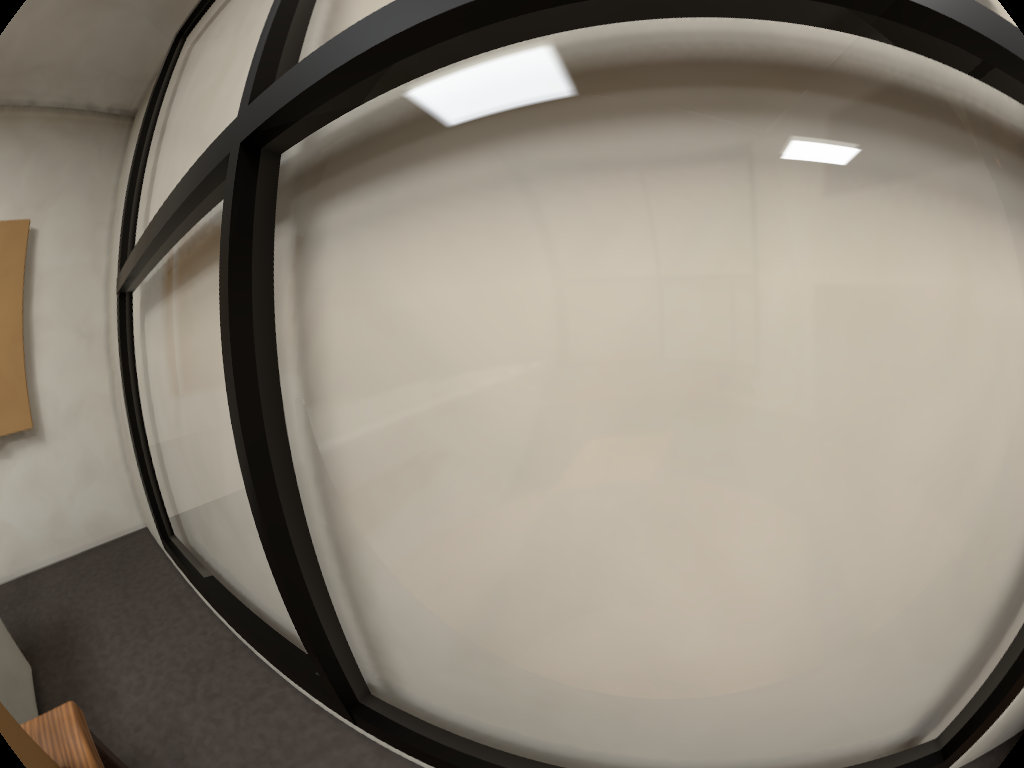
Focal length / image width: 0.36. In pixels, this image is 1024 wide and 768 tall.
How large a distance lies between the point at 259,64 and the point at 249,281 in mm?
329

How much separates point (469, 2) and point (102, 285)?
302.2cm

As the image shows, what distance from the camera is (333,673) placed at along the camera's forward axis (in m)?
0.45

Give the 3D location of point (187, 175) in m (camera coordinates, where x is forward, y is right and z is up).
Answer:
(0.396, -0.558, 0.358)

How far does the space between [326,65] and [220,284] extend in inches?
11.16

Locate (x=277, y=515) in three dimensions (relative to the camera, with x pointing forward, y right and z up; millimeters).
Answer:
(408, -312, -175)

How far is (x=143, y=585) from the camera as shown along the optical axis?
3.593ft

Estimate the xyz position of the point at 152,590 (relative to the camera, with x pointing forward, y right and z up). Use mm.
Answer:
(1090, -1904, -1094)

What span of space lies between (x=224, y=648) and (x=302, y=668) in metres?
0.96

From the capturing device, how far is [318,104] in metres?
0.29

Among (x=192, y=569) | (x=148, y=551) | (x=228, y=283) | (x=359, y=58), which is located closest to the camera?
(x=359, y=58)

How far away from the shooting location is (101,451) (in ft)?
4.57

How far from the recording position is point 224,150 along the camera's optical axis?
13.13 inches

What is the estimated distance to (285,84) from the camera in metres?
0.27

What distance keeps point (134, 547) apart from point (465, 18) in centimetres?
305.6

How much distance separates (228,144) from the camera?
32.8cm

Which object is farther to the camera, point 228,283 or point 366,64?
point 228,283

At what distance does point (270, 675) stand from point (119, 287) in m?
1.47

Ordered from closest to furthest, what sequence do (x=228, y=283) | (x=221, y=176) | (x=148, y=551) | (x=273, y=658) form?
(x=228, y=283), (x=221, y=176), (x=273, y=658), (x=148, y=551)

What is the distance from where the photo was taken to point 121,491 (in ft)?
4.95

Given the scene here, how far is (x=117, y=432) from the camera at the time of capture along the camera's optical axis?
5.015 ft

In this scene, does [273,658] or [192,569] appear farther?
[192,569]

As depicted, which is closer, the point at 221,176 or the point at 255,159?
the point at 255,159
